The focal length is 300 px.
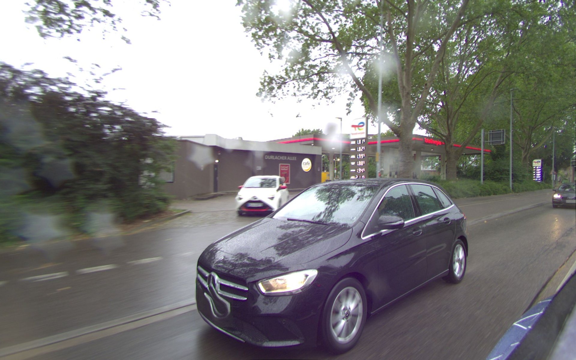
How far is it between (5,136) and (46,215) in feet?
8.33

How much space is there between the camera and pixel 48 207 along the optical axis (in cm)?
662

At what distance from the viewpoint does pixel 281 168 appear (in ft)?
91.0

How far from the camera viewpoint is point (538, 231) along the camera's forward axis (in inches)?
342

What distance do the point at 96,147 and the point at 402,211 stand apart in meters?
7.94

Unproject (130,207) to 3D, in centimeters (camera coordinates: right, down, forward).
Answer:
(-441, 86, 854)

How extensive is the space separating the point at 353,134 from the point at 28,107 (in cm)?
1280

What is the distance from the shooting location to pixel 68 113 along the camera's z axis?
8.00 meters

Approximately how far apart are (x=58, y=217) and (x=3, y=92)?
11.1 feet

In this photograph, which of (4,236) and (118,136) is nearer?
(4,236)

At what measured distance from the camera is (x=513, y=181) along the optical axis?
29614mm

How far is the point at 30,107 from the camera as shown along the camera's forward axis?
26.2 feet

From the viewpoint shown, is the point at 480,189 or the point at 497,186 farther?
the point at 497,186

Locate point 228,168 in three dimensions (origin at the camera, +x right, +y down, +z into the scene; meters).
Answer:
(-4.52, -0.64, 24.28)

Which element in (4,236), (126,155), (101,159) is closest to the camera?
(4,236)

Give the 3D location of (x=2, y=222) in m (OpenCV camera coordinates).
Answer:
(-5.56, 0.88, 5.88)

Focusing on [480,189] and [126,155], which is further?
[480,189]

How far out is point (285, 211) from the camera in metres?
4.21

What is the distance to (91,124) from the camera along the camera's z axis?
26.4 ft

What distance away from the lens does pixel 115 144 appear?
849cm

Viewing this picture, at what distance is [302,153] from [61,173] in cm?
2306

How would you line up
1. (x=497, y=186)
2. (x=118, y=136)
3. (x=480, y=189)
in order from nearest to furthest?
(x=118, y=136), (x=480, y=189), (x=497, y=186)

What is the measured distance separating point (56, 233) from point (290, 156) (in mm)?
22760
